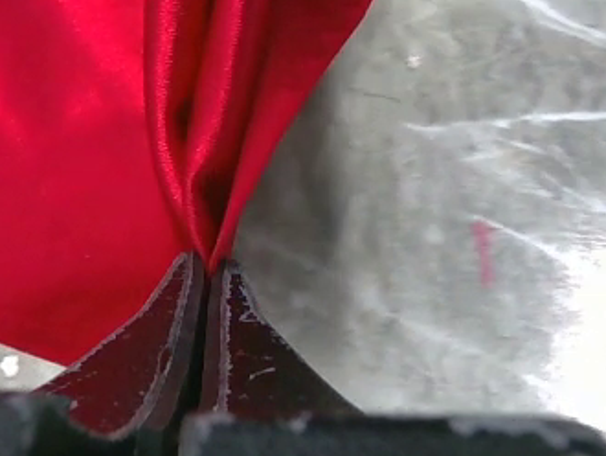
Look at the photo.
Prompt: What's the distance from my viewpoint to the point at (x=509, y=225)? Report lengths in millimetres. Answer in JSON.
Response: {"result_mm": 175}

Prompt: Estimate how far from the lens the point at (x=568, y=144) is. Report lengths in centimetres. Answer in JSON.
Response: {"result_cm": 17.1}

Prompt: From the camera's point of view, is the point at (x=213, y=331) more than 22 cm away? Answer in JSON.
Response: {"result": false}

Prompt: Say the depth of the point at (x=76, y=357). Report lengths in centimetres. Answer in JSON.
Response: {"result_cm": 19.2}

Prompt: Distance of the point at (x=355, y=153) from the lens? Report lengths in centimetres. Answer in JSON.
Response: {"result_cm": 17.8}

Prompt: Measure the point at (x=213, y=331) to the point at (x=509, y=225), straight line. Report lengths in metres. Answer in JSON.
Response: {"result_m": 0.096}

